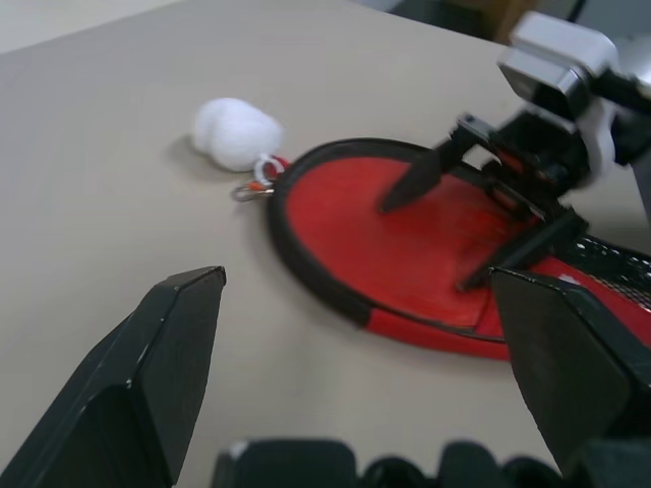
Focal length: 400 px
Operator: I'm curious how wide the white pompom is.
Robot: 0.057 metres
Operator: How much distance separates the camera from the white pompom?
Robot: 0.275 metres
